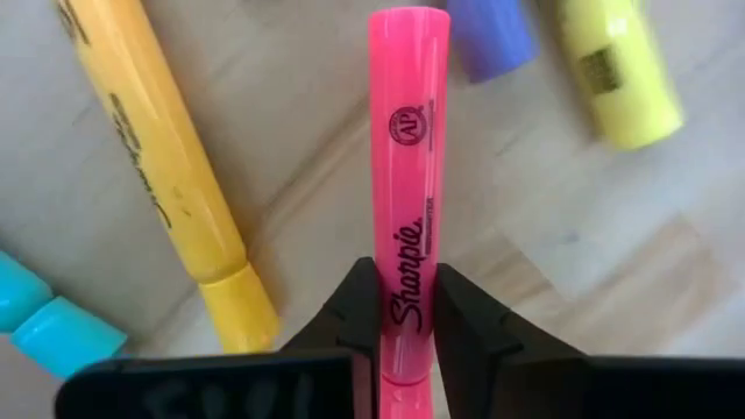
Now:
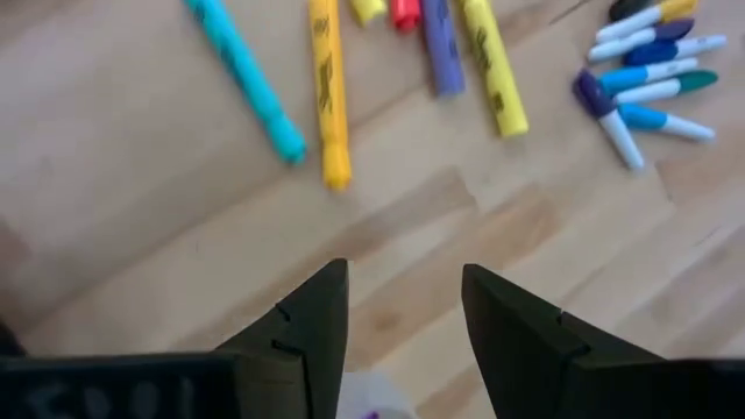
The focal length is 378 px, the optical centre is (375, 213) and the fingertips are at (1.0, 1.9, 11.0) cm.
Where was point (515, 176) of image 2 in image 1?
[636, 215]
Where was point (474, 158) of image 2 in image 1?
[544, 201]
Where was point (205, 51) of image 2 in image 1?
out of view
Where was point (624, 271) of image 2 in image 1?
out of view
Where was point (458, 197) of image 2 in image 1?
[523, 279]
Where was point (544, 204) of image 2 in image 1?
[694, 260]
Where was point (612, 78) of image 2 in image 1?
out of view
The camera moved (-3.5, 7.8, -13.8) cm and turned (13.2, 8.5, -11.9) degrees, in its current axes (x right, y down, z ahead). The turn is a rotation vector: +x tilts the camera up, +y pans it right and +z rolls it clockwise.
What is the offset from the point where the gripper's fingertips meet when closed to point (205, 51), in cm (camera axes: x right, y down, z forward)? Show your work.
Match in image 1: out of view, so can't triangulate
Depth ≈ 22.6 cm
Right of the camera ≈ -10.3 cm
Down from the camera ≈ -9.8 cm
From the fingertips = (right, down, depth) - fingertips = (-10.3, -9.8, 22.6) - (1.0, 1.9, 11.0) = (-11.3, -11.7, 11.6) cm
If I closed now, would that point be between the fingertips? no
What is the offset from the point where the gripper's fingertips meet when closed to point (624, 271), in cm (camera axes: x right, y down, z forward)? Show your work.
Match in image 1: out of view, so can't triangulate
Depth ≈ 28.8 cm
Right of the camera ≈ 19.2 cm
Down from the camera ≈ 4.5 cm
From the fingertips = (right, down, depth) - fingertips = (19.2, 4.5, 28.8) - (1.0, 1.9, 11.0) = (18.2, 2.6, 17.8) cm
If I closed now, would that point be between the fingertips? no
